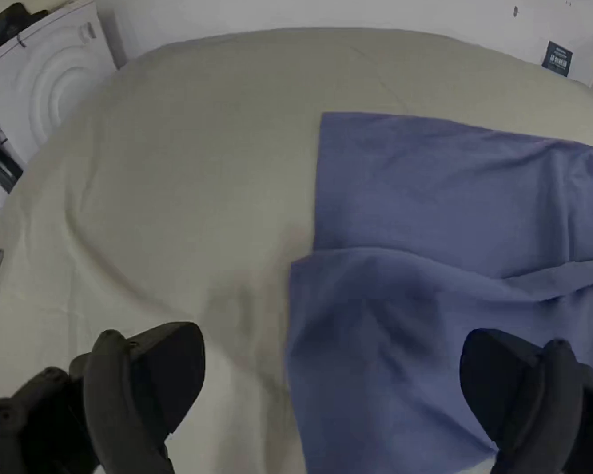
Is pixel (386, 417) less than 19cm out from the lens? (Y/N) Y
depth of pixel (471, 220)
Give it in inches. 7in
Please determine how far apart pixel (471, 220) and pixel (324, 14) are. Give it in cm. 87cm
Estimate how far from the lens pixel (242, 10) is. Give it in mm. 636mm
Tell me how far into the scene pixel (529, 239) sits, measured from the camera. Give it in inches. 6in
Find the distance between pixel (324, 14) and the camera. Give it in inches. 25in
